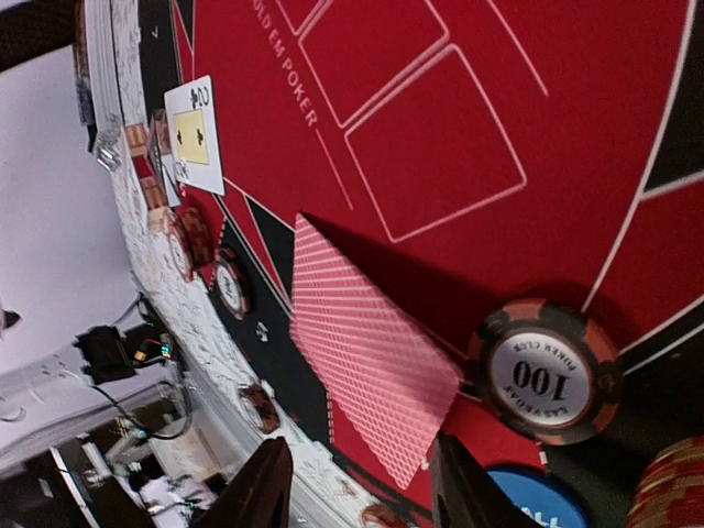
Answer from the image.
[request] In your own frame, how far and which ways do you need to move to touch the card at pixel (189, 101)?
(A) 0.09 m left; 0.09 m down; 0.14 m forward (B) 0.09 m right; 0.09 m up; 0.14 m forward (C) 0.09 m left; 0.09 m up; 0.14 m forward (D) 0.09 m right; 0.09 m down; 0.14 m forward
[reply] (C) 0.09 m left; 0.09 m up; 0.14 m forward
